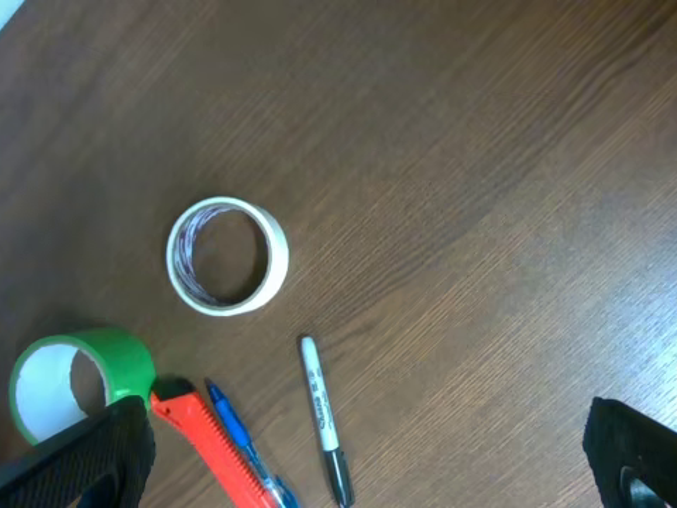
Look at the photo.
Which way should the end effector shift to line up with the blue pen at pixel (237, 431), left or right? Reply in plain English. Aligning the TCP with the blue pen at pixel (237, 431) requires a shift to the left.
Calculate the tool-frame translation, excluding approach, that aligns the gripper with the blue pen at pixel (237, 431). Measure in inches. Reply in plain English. To line the gripper up with the blue pen at pixel (237, 431) in its own frame, it should move 4.2 inches to the left and 8.1 inches down.
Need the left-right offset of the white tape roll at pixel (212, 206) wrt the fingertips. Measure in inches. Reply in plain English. To be in line with the white tape roll at pixel (212, 206), the fingertips should slide 5.0 inches to the left.
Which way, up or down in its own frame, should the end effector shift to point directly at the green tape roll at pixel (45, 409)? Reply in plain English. To aim directly at the green tape roll at pixel (45, 409), the end effector must shift, in its own frame, down.
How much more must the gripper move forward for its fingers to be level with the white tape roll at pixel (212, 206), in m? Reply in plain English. Looking down the gripper's axis, the fingertips are behind the white tape roll at pixel (212, 206) by 0.265 metres.
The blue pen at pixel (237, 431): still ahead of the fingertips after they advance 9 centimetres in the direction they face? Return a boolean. True
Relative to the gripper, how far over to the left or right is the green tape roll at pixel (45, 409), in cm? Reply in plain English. For the fingers to line up with the green tape roll at pixel (45, 409), the hand should shift 26.1 centimetres to the left.
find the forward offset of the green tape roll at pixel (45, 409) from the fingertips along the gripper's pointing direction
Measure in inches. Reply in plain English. Projected onto the approach axis, the distance from the fingertips to the green tape roll at pixel (45, 409) comes to 8.0 inches.
